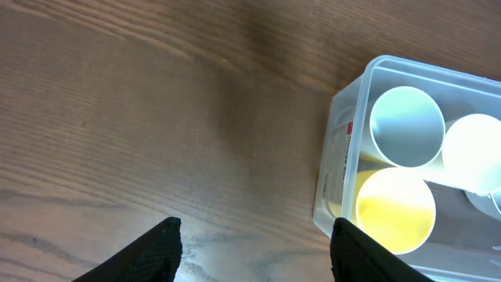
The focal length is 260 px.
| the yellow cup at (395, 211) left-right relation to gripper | right |
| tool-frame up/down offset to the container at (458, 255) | down 20.1 centimeters |
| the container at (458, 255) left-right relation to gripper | right |
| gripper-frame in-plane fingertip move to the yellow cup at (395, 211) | right 13.8 centimeters, down 9.4 centimeters |
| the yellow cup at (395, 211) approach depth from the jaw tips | 11.8 centimeters |
